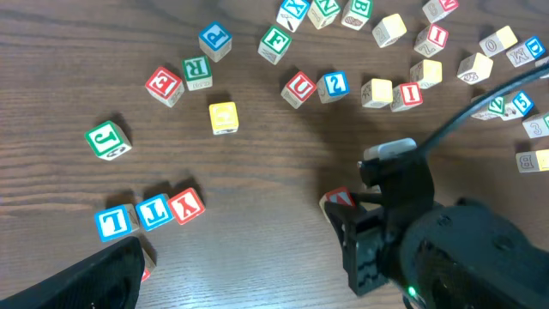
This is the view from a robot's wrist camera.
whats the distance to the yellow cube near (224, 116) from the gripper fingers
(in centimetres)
24.7 centimetres
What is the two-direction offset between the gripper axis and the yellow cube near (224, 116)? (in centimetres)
6.0 centimetres to the left and 3.0 centimetres down
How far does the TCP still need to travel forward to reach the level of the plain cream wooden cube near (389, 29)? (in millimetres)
352 millimetres
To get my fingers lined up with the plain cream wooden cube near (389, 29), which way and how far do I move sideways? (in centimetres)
15.7 centimetres to the right
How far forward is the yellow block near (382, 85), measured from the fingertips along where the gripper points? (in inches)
11.9 inches
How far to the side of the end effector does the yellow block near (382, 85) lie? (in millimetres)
140 millimetres to the right
